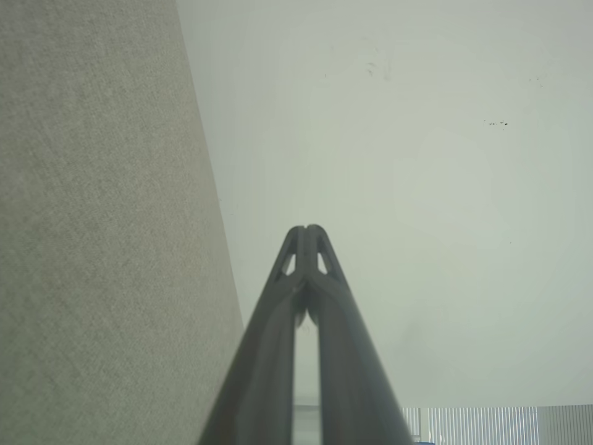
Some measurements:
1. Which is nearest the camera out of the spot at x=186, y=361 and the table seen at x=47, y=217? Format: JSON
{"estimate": "table seen at x=47, y=217"}
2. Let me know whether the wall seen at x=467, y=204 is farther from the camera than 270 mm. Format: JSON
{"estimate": true}
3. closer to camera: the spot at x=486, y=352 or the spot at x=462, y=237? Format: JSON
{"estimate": "spot at x=462, y=237"}
